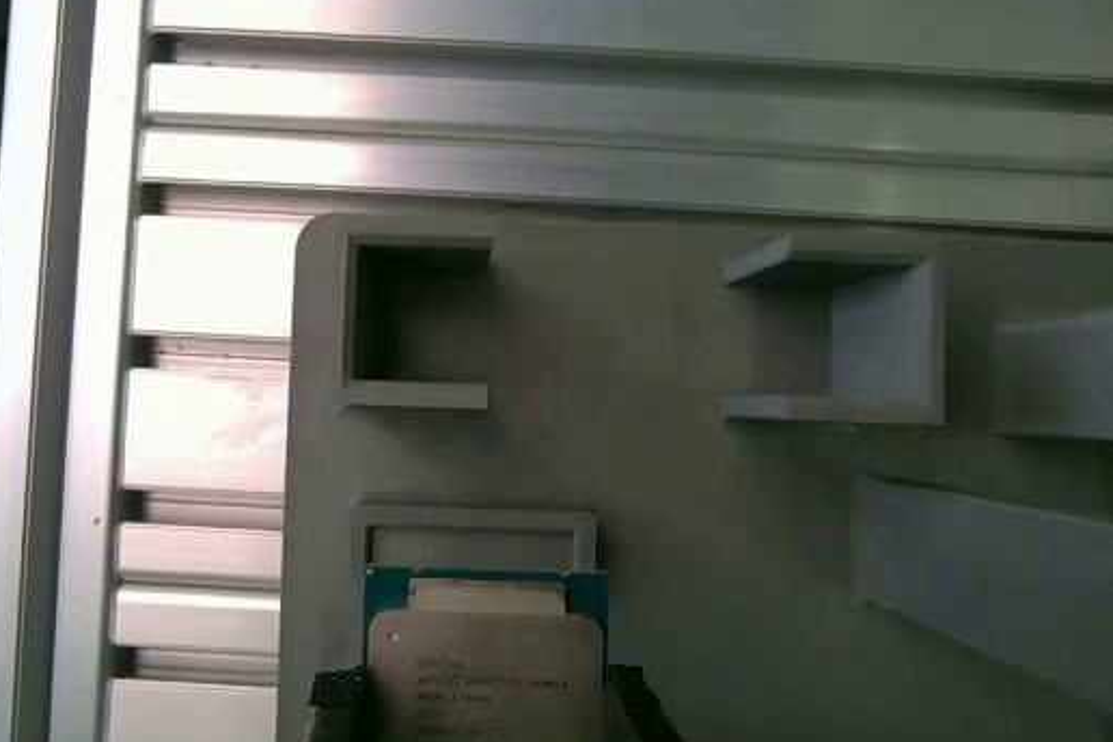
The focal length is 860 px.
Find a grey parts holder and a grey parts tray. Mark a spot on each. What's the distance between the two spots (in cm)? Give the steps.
Grey parts holder: at (870, 294), depth ≈ 19.5 cm
Grey parts tray: at (605, 337), depth ≈ 21.4 cm
Gap across the image ≈ 5.8 cm
Depth gap = 21.4 - 19.5 = 1.9 cm
Straight-line distance = √(gap across the image² + depth gap²) = √(5.8² + 1.9²) = 6.1 cm
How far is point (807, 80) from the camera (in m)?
0.224
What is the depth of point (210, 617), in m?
0.219
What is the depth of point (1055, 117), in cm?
22.2
